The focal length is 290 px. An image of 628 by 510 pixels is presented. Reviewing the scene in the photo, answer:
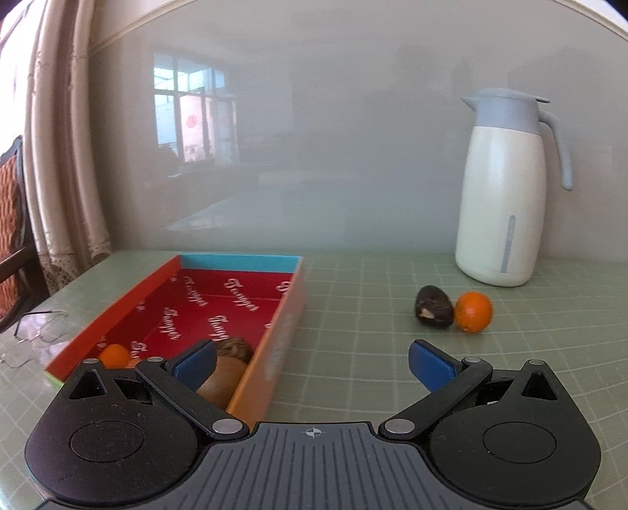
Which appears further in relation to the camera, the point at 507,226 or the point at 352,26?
the point at 352,26

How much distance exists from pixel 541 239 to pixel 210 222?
65.9cm

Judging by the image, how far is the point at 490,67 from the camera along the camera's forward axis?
33.9 centimetres

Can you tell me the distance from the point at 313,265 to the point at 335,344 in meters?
0.191

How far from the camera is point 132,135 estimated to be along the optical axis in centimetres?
52.4

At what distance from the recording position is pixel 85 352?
0.667 ft

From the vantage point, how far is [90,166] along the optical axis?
0.511 meters

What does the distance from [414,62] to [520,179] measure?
0.258 meters

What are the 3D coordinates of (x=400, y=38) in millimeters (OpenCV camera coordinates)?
(146, -386, 357)

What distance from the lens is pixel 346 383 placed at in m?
0.240

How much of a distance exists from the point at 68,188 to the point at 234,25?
53.0 centimetres

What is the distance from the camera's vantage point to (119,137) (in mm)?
531

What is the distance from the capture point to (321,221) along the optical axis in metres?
0.521

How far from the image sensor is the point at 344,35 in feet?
1.231

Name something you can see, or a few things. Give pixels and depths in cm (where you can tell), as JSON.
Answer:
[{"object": "small orange fruit", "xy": [115, 355], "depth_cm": 21.1}, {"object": "curtain", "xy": [67, 157]}, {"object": "green gridded tabletop", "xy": [353, 314], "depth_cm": 33.3}, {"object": "box", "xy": [289, 314]}, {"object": "rough brown fruit", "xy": [236, 348], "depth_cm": 24.2}, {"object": "cream jug", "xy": [504, 204], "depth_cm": 31.4}]

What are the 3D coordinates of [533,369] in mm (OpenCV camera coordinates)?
(77, 34, 77)

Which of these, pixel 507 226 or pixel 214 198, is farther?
pixel 214 198

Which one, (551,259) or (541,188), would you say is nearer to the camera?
(541,188)
